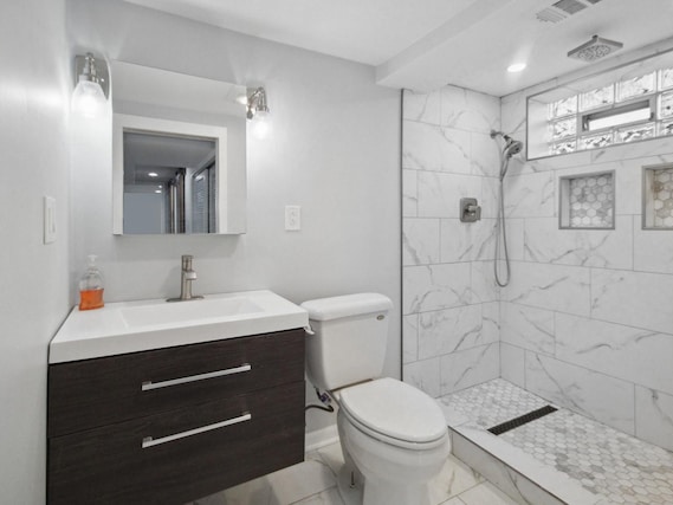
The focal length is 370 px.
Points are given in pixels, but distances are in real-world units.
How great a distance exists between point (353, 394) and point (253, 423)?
0.49 metres

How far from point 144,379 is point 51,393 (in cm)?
23

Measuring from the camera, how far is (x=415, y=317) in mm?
2375

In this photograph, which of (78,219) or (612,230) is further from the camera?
(612,230)

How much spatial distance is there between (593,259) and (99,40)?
2830 mm

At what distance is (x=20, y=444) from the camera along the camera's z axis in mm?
744

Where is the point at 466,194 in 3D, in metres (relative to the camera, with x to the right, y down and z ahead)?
(0.91, -0.41, 2.59)

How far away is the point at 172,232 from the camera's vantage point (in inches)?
64.7

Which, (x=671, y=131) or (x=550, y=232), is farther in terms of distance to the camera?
(x=550, y=232)

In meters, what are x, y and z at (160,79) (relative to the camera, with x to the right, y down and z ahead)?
(-0.78, -0.76, 1.61)

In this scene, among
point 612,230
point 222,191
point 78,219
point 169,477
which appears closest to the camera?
point 169,477

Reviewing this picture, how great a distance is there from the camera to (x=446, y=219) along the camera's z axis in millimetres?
2500

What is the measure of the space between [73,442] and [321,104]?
5.89 feet

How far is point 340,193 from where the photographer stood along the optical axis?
209 cm

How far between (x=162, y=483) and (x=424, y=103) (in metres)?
2.36

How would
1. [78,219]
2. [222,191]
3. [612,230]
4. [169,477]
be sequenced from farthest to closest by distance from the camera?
[612,230] > [222,191] > [78,219] > [169,477]

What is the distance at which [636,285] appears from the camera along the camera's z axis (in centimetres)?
209

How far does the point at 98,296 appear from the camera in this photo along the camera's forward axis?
148 cm

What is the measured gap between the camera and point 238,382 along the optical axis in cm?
128

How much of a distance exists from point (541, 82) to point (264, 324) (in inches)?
97.1

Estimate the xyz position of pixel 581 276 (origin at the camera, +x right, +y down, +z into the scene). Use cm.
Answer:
(155, 15, 235)

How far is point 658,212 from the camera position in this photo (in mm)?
2064
